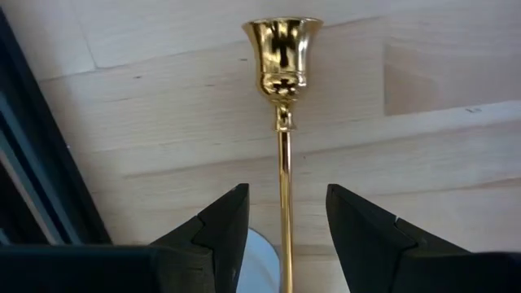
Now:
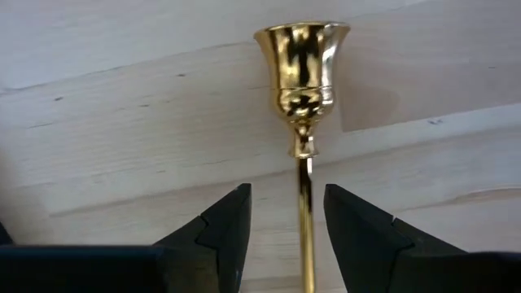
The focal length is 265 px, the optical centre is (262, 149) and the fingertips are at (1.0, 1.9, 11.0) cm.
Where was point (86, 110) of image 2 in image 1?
[160, 87]
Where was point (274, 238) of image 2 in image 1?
[315, 209]
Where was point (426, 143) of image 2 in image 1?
[462, 130]
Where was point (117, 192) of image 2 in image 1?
[179, 160]
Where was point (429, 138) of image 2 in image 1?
[466, 125]
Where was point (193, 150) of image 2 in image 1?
[245, 126]
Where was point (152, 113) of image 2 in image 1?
[217, 92]
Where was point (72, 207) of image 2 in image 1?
[141, 171]
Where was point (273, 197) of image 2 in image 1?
[314, 172]
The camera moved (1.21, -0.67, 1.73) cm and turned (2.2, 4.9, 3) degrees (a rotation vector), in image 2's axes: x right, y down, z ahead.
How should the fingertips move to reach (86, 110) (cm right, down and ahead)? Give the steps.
Match in image 1: (160, 87)
Lens distortion: small
Without the rotation = (160, 87) rotated by (-2.2, -4.9, -3) degrees = (131, 102)
Shift in x = 131 - 86 = 45 px
Pixels from centre = 131 - 262 = -131 px
Depth = (focal length × move right - pixels from centre × move ahead) / shift = (265 × 1.21 - (-131) × 1.73) / 45 = (320.65 - (-226.63)) / 45 = 547.28 / 45 = 12.2 cm
Right of the camera = (x - centre x) × depth / focal length = (86 - 262) × 12.2 / 265 = -8.1 cm
Down from the camera = (y - centre y) × depth / focal length = (110 - 149) × 12.2 / 265 = -1.8 cm
Offset = (right, down, depth) - fingertips = (-8.1, -1.8, 12.2) - (1.0, 1.9, 11.0) = (-9.1, -3.7, 1.2) cm
Between the fingers? no
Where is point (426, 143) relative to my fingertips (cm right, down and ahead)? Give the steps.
Match in image 1: (462, 130)
Lens distortion: small, but the point shifts too little to triangulate reliably
Estimated depth ≈ 12.0 cm
Right of the camera = (x - centre x) × depth / focal length = (426 - 262) × 12.0 / 265 = 7.4 cm
Down from the camera = (y - centre y) × depth / focal length = (143 - 149) × 12.0 / 265 = -0.3 cm
Offset = (right, down, depth) - fingertips = (7.4, -0.3, 12.0) - (1.0, 1.9, 11.0) = (6.4, -2.2, 1.0) cm
Between the fingers? no
